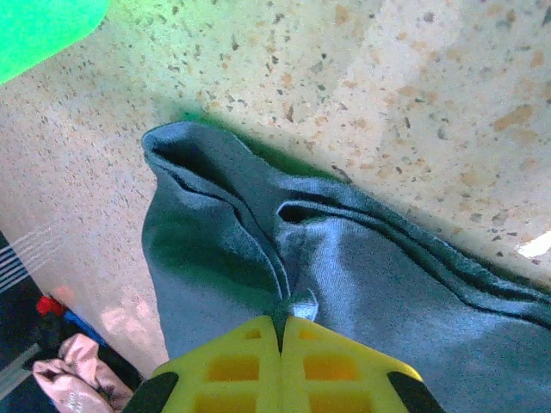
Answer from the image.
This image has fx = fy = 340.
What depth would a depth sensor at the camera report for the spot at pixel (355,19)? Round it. 3 inches
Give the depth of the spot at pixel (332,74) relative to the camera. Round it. 3 inches
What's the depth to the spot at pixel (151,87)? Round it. 5 inches
